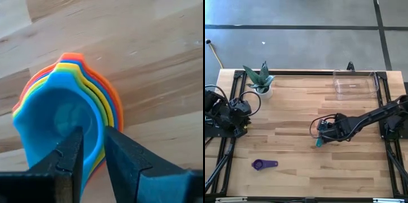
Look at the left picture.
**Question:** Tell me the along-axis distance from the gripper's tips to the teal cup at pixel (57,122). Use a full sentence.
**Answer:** The gripper's remaining advance to be level with the teal cup at pixel (57,122) is 4.4 centimeters.

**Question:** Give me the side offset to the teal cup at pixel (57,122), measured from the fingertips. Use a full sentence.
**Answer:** Laterally, the teal cup at pixel (57,122) lies away from the gripper tips by 2.8 centimeters to the left.

